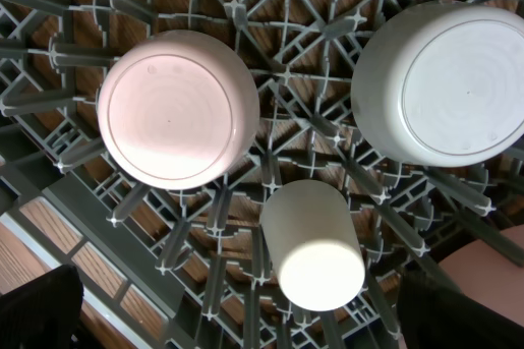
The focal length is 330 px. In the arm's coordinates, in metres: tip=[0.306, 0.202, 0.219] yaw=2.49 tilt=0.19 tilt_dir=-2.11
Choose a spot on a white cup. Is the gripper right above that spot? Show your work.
White cup: at (308, 231)
Where the gripper would land: (244, 160)
Gap right in the image ≈ 0.043 m
Gap up in the image ≈ -0.040 m
Image right, in the arm's axes = (cos(yaw), sin(yaw)) = (cos(2.49), sin(2.49)) = (-0.795, 0.606)
Image up, in the arm's axes = (-sin(yaw), cos(yaw)) = (-0.606, -0.795)
Move = gap right · image right + gap up · image up = 0.043 · (-0.795, 0.606) + (-0.040) · (-0.606, -0.795) = (-0.010, 0.058) m
Goal = tip + move = (0.306, 0.202) + (-0.010, 0.058) = (0.296, 0.260) m
Length of the move = √((-0.010)² + 0.058²) = 0.059 m
Lined up (within 0.02 m)? 0.059 ≥ 0.02, so no
